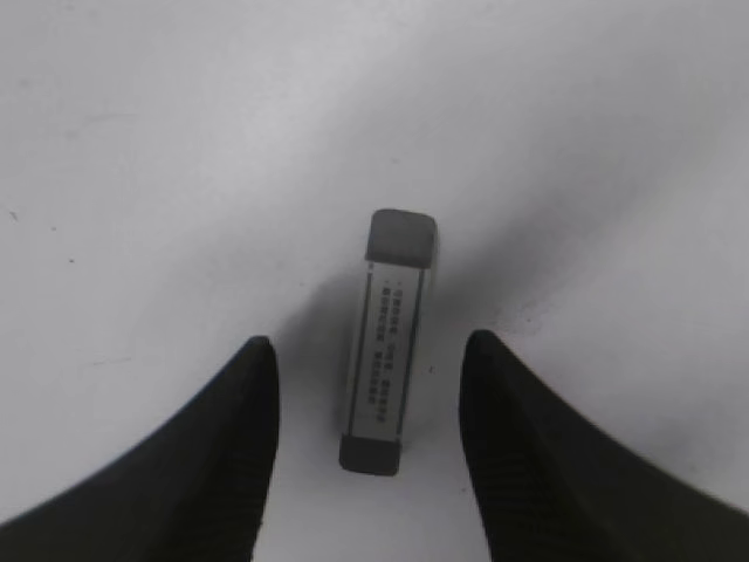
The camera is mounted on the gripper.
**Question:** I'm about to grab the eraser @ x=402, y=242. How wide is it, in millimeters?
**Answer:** 15 mm.

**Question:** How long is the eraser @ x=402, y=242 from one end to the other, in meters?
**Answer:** 0.066 m.

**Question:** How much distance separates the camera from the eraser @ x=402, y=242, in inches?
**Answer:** 5.2 in.

